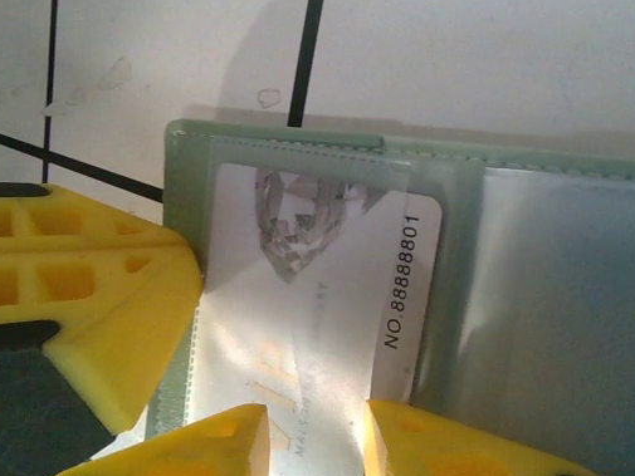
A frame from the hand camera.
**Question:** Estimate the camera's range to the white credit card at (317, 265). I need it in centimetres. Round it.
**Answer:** 10 centimetres

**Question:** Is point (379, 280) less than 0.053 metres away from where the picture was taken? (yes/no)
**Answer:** no

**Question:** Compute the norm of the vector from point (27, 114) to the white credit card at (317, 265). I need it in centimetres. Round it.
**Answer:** 13 centimetres

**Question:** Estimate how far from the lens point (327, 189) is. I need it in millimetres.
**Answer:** 100 millimetres

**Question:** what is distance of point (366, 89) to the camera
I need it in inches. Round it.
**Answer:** 4 inches

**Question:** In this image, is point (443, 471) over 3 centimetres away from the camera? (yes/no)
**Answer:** yes

